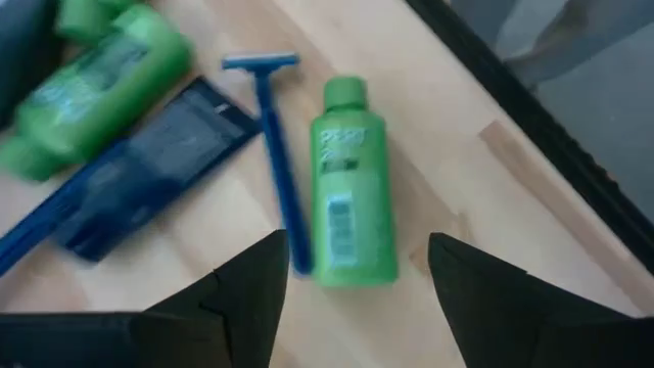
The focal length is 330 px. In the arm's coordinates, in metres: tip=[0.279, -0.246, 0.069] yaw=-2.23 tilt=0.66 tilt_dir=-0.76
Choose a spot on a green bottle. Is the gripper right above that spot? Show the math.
Green bottle: pixel (353, 228)
Going straight down, the gripper lands at: (350, 254)
Offset right in the picture ≈ 0.001 m
Offset up in the picture ≈ 0.010 m
Picture right, in the arm's axes = (cos(yaw), sin(yaw)) = (cos(-2.23), sin(-2.23)) = (-0.612, -0.790)
Picture up, in the arm's axes = (-sin(yaw), cos(yaw)) = (0.790, -0.612)
Move = offset right * picture right + offset up * picture up = 0.001 * (-0.612, -0.790) + 0.010 * (0.790, -0.612) = (0.007, -0.007) m
New position = tip + move = (0.279, -0.246) + (0.007, -0.007) = (0.286, -0.253) m
Distance to move = sqrt(0.007^2 + (-0.007)^2) = 0.010 m
Lined up (within 0.02 m)? 0.010 < 0.02, so yes
